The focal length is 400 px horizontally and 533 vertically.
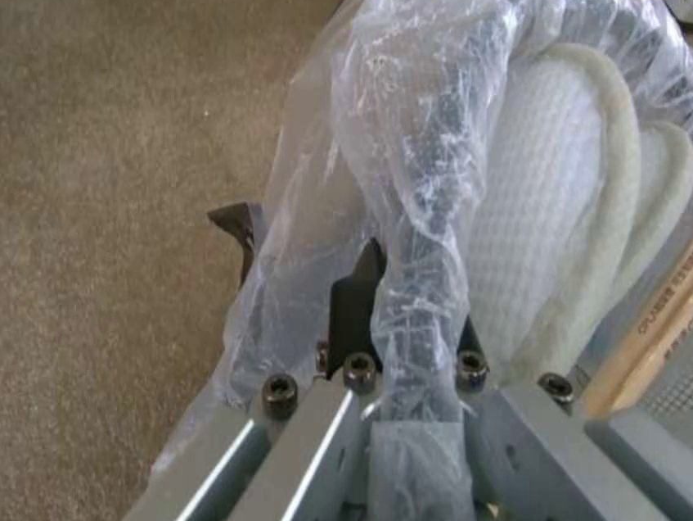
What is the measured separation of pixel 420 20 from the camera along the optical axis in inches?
4.73

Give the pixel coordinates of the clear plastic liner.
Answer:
[418, 182]

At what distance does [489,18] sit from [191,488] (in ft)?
0.40

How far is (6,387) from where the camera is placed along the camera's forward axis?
31.5 centimetres

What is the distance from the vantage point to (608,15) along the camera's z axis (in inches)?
5.99

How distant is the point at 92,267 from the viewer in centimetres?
37.4

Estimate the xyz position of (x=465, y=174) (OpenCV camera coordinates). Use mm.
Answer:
(32, -18, 109)

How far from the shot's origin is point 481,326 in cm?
13.9

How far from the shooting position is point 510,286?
13.8 cm

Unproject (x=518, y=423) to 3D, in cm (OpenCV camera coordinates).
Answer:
(3.5, 2.5, 8.1)

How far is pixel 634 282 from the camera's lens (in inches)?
5.89

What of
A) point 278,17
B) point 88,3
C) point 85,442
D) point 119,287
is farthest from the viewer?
point 278,17

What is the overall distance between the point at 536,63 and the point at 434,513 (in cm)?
12.9

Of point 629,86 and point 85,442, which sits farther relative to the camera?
point 85,442

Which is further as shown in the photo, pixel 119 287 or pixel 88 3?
pixel 88 3

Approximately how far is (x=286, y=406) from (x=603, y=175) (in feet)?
0.41

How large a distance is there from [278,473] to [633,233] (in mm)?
146

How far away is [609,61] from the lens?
151mm
